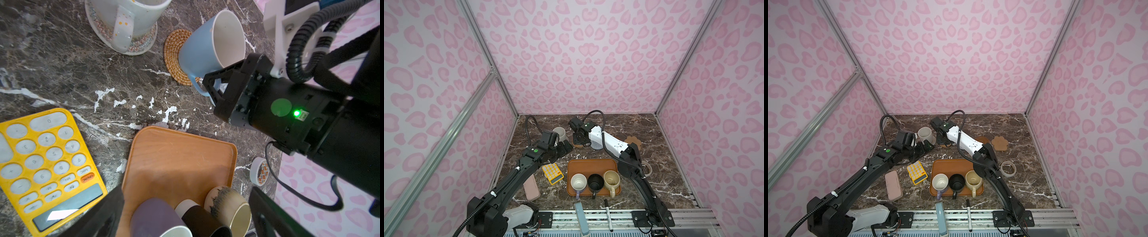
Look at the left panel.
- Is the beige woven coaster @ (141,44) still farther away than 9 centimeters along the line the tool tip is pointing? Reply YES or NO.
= YES.
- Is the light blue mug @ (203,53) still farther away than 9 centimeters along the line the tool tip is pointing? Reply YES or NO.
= YES.
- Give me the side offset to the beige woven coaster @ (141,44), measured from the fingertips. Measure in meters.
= left: 0.072
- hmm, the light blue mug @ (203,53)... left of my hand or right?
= right
